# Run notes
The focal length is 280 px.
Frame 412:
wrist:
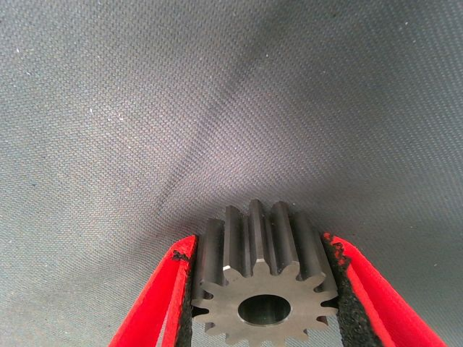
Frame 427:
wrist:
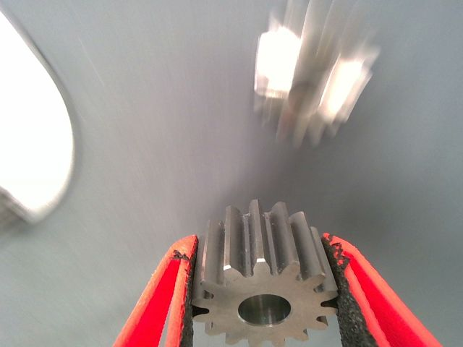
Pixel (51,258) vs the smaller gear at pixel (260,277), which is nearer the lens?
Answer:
The smaller gear at pixel (260,277).
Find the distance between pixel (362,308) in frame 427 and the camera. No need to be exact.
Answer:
0.07 m.
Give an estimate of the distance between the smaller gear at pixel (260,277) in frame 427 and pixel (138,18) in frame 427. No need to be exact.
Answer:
0.13 m.
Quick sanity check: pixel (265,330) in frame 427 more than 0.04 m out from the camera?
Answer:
Yes.
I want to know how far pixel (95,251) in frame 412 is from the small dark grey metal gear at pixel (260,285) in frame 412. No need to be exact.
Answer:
0.06 m.
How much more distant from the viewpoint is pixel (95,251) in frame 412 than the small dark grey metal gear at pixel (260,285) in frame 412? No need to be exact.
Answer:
0.03 m.
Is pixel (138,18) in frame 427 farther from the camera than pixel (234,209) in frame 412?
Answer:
Yes.
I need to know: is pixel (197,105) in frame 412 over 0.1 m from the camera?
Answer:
No.
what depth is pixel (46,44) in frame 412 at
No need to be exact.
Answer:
0.06 m.
